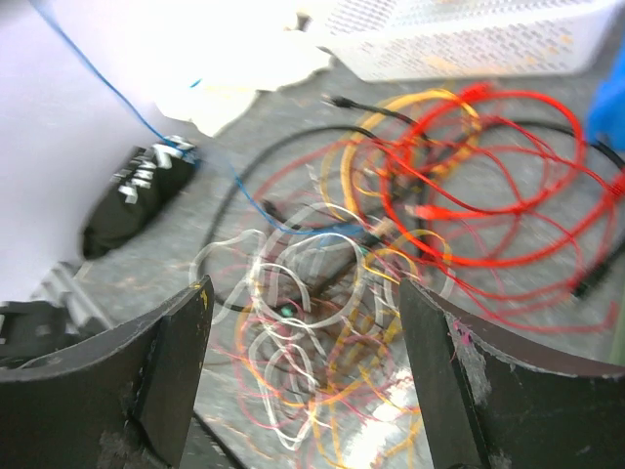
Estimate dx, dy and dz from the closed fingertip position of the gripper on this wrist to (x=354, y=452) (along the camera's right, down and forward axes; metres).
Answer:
(0.039, 0.167, 0.178)

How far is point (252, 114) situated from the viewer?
2.155ft

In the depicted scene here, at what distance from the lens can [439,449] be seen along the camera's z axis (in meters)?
0.10

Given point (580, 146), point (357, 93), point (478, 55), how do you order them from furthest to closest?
point (357, 93), point (478, 55), point (580, 146)

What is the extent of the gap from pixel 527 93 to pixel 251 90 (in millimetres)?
443

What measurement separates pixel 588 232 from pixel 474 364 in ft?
1.03

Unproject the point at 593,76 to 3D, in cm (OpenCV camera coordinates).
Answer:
(28.9, -16.2, 38.5)

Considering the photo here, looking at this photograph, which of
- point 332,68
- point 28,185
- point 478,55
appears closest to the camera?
point 478,55

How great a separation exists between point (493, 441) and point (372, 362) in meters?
0.29

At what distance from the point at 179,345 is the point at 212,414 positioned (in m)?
0.35

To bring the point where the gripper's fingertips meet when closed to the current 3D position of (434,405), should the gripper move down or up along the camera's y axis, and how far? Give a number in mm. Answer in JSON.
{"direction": "down", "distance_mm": 28}

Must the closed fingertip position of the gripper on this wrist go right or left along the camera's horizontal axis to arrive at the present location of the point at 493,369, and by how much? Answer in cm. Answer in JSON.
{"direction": "right", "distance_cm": 3.8}

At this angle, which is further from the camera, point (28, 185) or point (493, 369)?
point (28, 185)

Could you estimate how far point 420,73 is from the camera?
481mm

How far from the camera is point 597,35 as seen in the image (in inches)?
13.52

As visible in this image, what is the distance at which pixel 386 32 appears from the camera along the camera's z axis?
41.2 centimetres

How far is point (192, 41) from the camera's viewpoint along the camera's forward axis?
0.74m

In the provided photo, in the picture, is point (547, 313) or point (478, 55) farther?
point (478, 55)

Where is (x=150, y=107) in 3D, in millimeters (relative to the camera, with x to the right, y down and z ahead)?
(-324, -258, 768)

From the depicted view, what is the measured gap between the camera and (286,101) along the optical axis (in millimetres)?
627

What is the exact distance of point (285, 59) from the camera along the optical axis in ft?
2.08

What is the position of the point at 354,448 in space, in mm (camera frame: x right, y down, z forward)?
(38, 185, 329)

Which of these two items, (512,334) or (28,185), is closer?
(512,334)

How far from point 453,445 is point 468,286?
27.4 cm

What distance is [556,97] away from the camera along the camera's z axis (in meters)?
0.40

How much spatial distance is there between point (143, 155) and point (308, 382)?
0.53 m

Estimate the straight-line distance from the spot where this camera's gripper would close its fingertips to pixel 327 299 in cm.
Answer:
25.1
